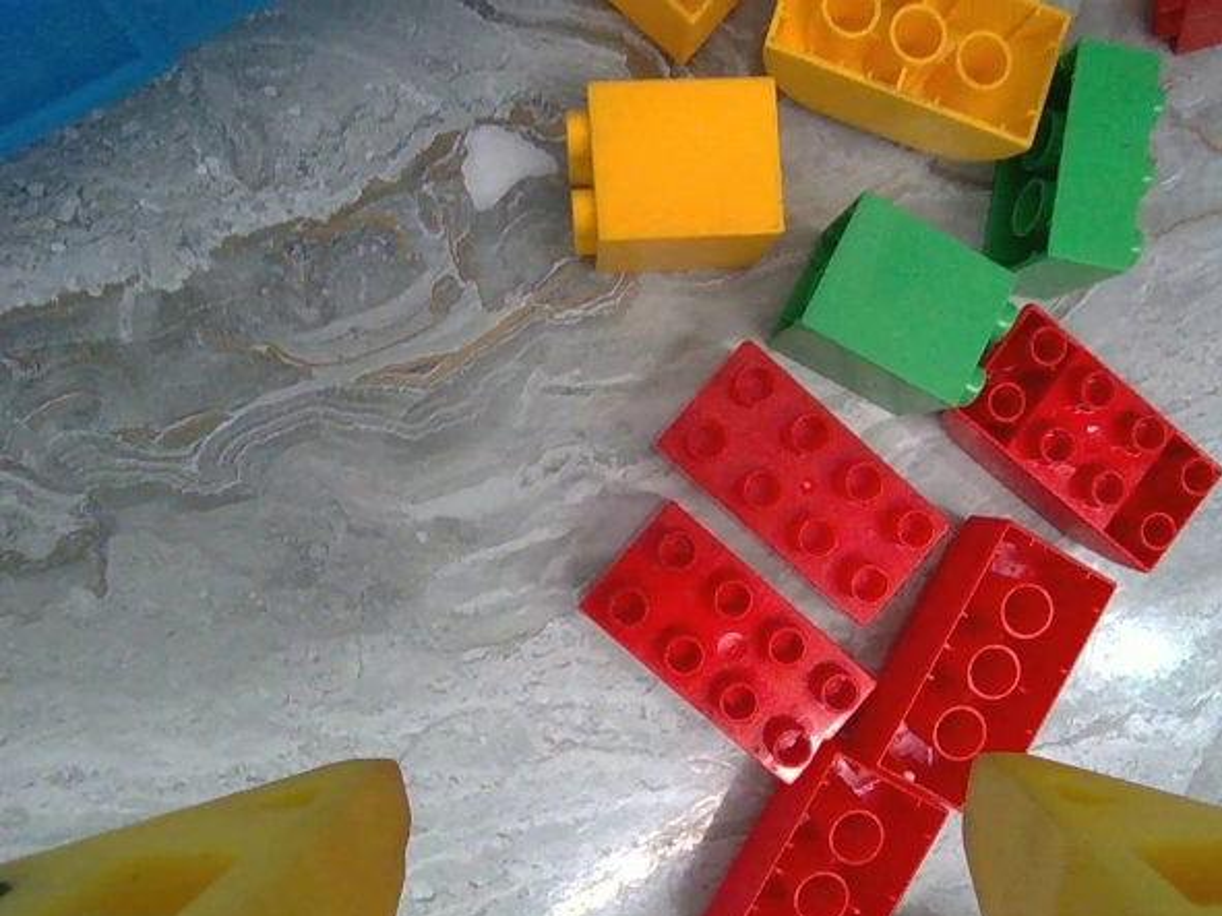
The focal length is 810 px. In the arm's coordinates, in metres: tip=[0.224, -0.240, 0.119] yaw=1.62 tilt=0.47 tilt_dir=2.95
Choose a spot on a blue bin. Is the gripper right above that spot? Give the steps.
Blue bin: pixel (71, 52)
Where the gripper would land: (637, 660)
Offset right in the image: about -0.104 m
Offset up in the image: about 0.117 m
Image right, in the arm's axes = (cos(yaw), sin(yaw)) = (cos(1.62), sin(1.62)) = (-0.049, 0.999)
Image up, in the arm's axes = (-sin(yaw), cos(yaw)) = (-0.999, -0.049)
Move = offset right * image right + offset up * image up = -0.104 * (-0.049, 0.999) + 0.117 * (-0.999, -0.049) = (-0.112, -0.110) m
New position = tip + move = (0.224, -0.240) + (-0.112, -0.110) = (0.112, -0.350) m
Length of the move = sqrt((-0.112)^2 + (-0.110)^2) = 0.157 m
Lined up (within 0.02 m)? 0.157 >= 0.02, so no
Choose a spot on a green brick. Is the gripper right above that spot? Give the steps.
Green brick: pixel (1063, 222)
Where the gripper would land: (637, 660)
Offset right in the image: about 0.091 m
Offset up in the image: about 0.094 m
Image right, in the arm's axes = (cos(yaw), sin(yaw)) = (cos(1.62), sin(1.62)) = (-0.049, 0.999)
Image up, in the arm's axes = (-sin(yaw), cos(yaw)) = (-0.999, -0.049)
Move = offset right * image right + offset up * image up = 0.091 * (-0.049, 0.999) + 0.094 * (-0.999, -0.049) = (-0.098, 0.086) m
New position = tip + move = (0.224, -0.240) + (-0.098, 0.086) = (0.126, -0.154) m
Length of the move = sqrt((-0.098)^2 + 0.086^2) = 0.130 m
Lined up (within 0.02 m)? 0.130 >= 0.02, so no
